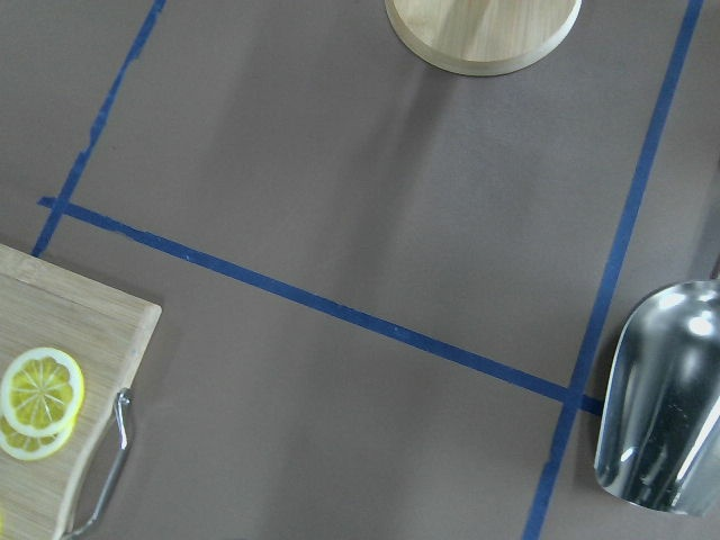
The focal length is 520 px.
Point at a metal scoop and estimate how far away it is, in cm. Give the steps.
Pixel: (658, 447)
Endpoints: (657, 291), (657, 510)
Apparent size = 510 − 291 = 219 px
Actual size ≈ 13.2 cm
Depth = focal length × actual size / apparent size = 520 × 13.2 / 219 = 31.3 cm
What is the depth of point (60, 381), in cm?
35.5
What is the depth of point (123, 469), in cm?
35.8
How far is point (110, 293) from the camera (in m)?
0.370
